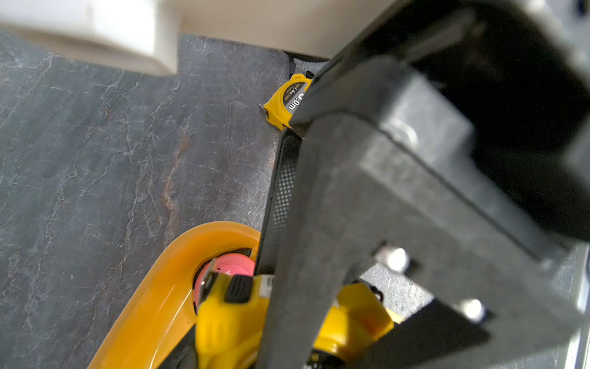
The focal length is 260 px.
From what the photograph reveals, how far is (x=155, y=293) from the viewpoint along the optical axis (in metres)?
0.179

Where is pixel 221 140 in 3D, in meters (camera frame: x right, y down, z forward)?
(-0.079, -0.045, 0.280)

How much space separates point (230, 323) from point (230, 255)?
159mm

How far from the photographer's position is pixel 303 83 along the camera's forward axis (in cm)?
27.5

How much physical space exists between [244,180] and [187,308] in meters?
0.123

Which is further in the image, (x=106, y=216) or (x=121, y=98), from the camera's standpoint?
(x=121, y=98)

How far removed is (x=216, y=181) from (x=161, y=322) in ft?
0.419

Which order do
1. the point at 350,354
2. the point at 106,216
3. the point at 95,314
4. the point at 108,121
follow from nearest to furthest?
the point at 350,354 → the point at 95,314 → the point at 106,216 → the point at 108,121

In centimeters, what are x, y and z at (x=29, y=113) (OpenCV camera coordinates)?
(-27.4, -6.8, 26.5)

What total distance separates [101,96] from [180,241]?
20.6cm

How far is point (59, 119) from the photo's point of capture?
0.266m

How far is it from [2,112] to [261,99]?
265 millimetres

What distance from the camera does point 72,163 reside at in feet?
0.834

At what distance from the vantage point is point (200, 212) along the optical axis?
254 millimetres

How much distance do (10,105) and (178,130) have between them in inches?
6.71

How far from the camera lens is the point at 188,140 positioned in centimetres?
27.5

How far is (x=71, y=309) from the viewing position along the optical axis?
0.217 m

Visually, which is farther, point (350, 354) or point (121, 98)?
point (121, 98)

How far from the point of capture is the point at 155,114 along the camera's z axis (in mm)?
280

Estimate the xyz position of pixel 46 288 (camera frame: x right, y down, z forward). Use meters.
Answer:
(-0.218, 0.086, 0.219)

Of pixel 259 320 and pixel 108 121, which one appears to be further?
pixel 108 121

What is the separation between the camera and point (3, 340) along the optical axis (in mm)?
205

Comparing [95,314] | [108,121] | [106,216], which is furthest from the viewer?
[108,121]
